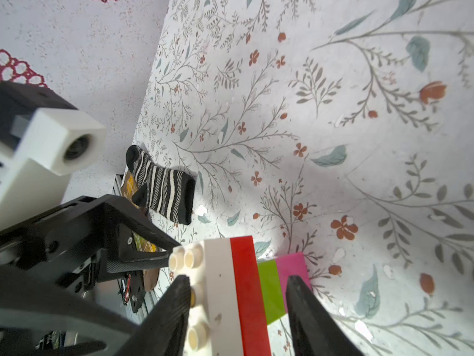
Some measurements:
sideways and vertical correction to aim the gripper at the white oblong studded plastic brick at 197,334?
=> left by 1.8 centimeters / down by 1.0 centimeters
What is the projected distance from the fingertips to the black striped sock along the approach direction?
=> 23.6 centimeters
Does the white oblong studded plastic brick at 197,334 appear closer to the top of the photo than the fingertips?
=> no
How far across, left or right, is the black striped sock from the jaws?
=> left by 12.7 centimeters
